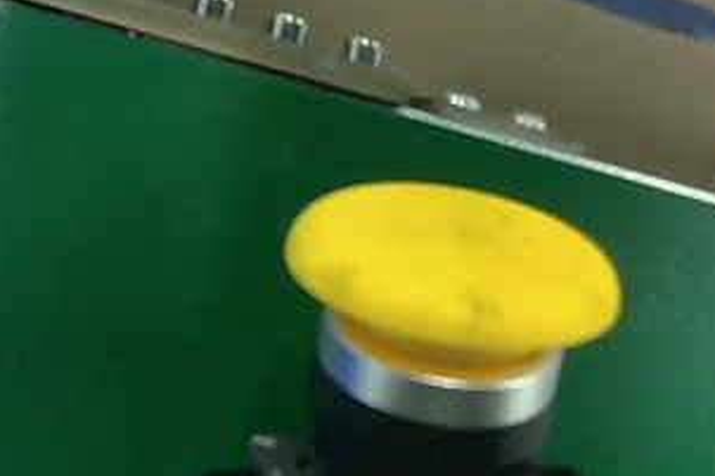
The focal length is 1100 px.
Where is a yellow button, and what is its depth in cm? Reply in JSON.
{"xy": [455, 278], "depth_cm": 14.0}
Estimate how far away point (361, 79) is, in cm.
18.8
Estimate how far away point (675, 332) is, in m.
0.214
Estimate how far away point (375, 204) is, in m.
0.153
